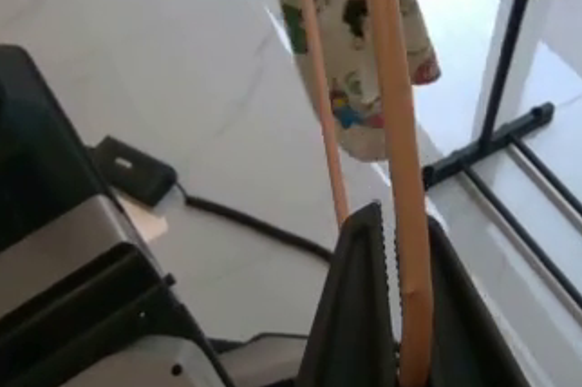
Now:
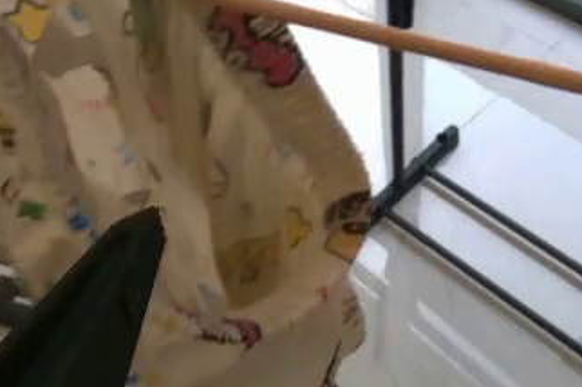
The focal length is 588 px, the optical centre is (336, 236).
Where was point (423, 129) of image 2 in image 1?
[521, 99]
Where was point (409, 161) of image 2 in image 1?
[499, 125]
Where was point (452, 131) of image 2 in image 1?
[548, 108]
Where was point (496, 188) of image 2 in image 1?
[575, 172]
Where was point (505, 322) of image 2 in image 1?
[548, 295]
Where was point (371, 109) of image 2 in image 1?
[479, 64]
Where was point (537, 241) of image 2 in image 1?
out of view
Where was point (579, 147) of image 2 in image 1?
out of view
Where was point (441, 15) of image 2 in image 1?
out of view
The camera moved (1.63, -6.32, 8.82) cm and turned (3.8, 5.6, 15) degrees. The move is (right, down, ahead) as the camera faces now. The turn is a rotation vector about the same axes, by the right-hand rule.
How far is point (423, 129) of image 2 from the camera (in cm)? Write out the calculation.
In image 1: (521, 99)
Lens distortion: small
With the camera's turn undone = (521, 99) rotated by (-3.8, -5.6, -15) degrees = (423, 108)
Disparity in y = 108 − 129 = -21 px
Pixels from centre = 108 − 236 = -128 px
Depth = (focal length × move down − pixels from centre × move ahead) ÷ disparity = (588 × (-6.32) − (-128) × 8.82) ÷ (-21) = (-3716.16 − (-1128.96)) ÷ (-21) = -2587.2 ÷ (-21) = 123.2 cm
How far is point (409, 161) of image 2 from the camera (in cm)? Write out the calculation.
In image 1: (499, 125)
Lens distortion: small
With the camera's turn undone = (499, 125) rotated by (-3.8, -5.6, -15) degrees = (410, 137)
Disparity in y = 137 − 161 = -24 px
Pixels from centre = 137 − 236 = -99 px
Depth = (focal length × move down − pixels from centre × move ahead) ÷ disparity = (588 × (-6.32) − (-99) × 8.82) ÷ (-24) = (-3716.16 − (-873.18)) ÷ (-24) = -2842.98 ÷ (-24) = 118.5 cm
